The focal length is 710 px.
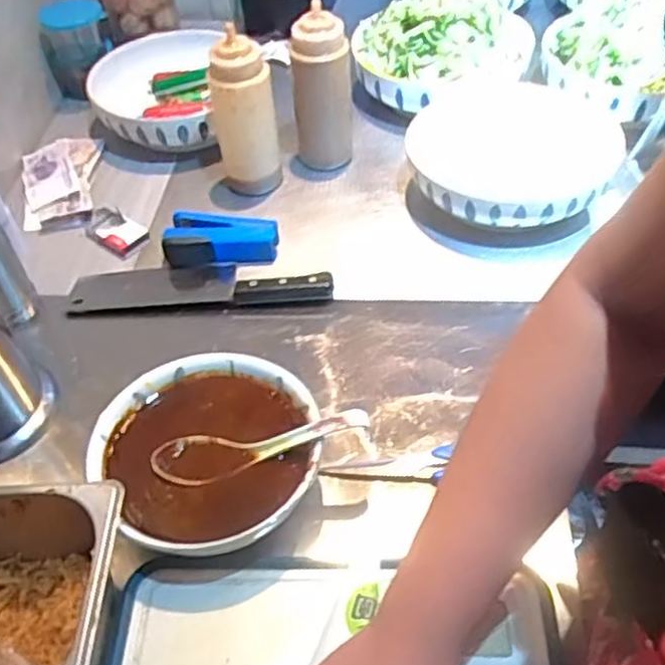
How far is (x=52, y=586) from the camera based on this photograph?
509mm

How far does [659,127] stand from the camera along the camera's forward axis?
818mm

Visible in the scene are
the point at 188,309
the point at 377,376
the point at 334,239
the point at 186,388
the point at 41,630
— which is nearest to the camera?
the point at 41,630

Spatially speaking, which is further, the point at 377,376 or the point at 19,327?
the point at 19,327

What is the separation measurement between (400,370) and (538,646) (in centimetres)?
27.6

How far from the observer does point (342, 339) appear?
689 millimetres

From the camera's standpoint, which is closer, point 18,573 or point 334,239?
point 18,573

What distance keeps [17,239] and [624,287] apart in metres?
0.635

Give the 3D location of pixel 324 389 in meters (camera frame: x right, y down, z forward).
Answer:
(-0.007, 0.052, 0.643)

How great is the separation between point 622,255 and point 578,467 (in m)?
0.109

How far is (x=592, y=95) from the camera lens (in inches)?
34.64

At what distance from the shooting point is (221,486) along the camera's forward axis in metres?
0.527

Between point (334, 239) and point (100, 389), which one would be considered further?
point (334, 239)

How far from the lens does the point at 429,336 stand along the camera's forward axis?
0.684m

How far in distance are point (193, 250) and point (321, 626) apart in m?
0.442

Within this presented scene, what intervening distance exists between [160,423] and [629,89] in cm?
67.7

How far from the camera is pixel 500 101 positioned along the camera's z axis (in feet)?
2.929

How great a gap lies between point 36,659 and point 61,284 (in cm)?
41.1

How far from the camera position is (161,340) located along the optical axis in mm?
694

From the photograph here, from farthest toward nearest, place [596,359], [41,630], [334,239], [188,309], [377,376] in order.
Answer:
[334,239], [188,309], [377,376], [41,630], [596,359]

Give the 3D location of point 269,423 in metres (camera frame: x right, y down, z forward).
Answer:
(-0.050, 0.073, 0.563)

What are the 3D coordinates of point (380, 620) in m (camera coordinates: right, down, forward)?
(0.025, 0.153, 0.367)

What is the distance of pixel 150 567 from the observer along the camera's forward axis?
510 millimetres
